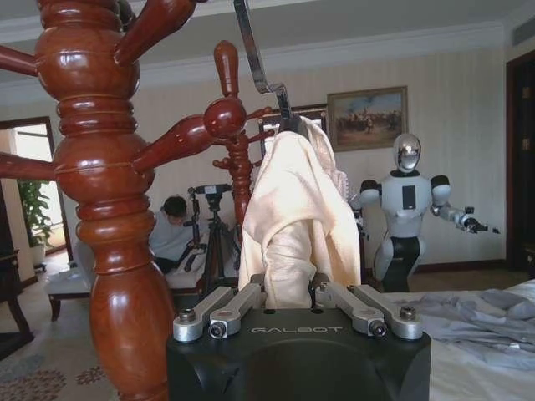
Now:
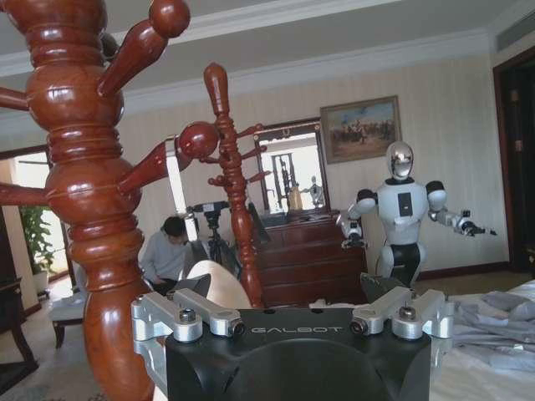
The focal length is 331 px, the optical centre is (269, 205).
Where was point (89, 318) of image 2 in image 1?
[95, 302]
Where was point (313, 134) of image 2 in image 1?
[319, 121]
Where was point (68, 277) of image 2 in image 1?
[65, 252]
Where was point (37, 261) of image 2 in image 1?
[34, 233]
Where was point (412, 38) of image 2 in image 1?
[426, 26]
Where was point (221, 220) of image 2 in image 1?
[222, 203]
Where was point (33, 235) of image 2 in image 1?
[31, 207]
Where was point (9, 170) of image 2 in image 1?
[8, 140]
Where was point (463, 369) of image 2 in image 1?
[458, 364]
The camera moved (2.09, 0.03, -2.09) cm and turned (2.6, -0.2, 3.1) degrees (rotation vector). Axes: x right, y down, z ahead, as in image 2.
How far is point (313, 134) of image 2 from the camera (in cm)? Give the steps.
Same point in image 1: (319, 121)
Lens distortion: small
With the camera's turn undone = (319, 121) rotated by (-2.6, 0.2, -3.1) degrees = (315, 134)
Parallax in x = 315 - 313 = 2 px, too small to triangulate
Depth by eye ~ 346.3 cm
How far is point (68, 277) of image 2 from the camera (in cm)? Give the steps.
Same point in image 1: (65, 252)
Lens distortion: small
With the camera's turn undone = (65, 252) rotated by (-2.6, 0.2, -3.1) degrees = (68, 278)
Parallax in y = 278 - 277 = 1 px, too small to triangulate
Depth by eye ~ 541.0 cm
